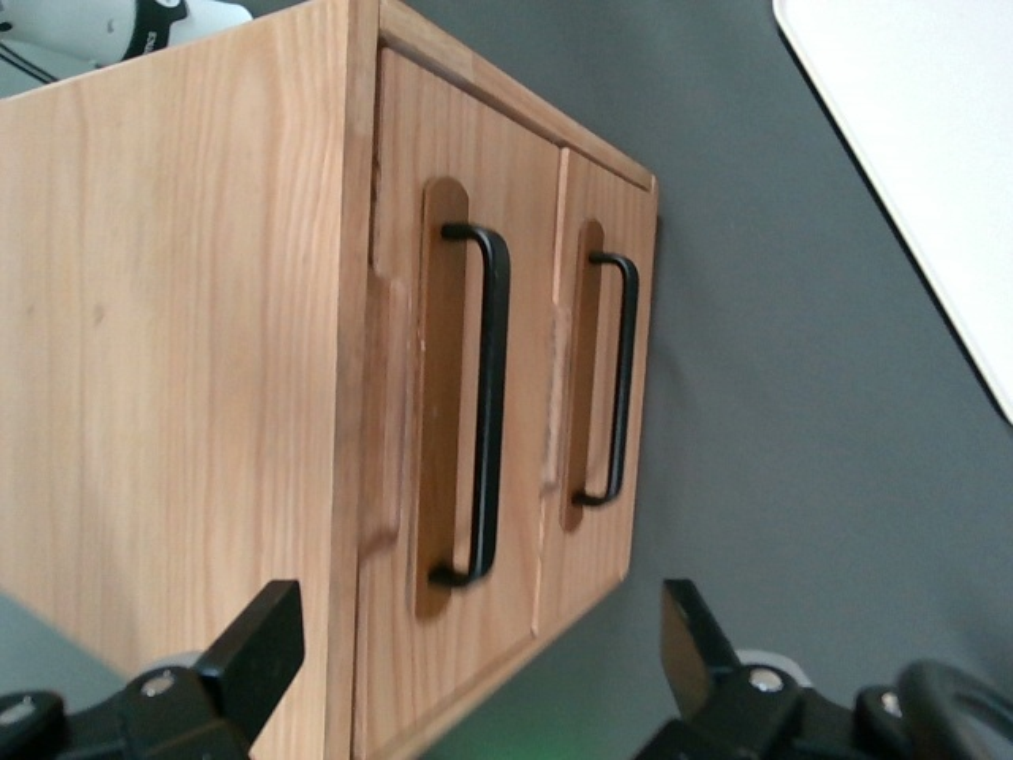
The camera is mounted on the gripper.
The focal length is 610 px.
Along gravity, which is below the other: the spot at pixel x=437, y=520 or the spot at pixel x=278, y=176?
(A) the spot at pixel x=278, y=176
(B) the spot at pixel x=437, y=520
(B)
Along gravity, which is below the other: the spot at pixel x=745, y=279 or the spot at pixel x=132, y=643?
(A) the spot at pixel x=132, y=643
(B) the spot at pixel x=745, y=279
(B)
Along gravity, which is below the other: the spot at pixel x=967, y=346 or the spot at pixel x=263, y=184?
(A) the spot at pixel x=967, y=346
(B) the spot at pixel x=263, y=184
(A)
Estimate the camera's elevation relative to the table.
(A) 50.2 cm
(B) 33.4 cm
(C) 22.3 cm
(A)
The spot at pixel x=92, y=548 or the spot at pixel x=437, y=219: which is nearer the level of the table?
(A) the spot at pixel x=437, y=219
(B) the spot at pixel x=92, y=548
(A)
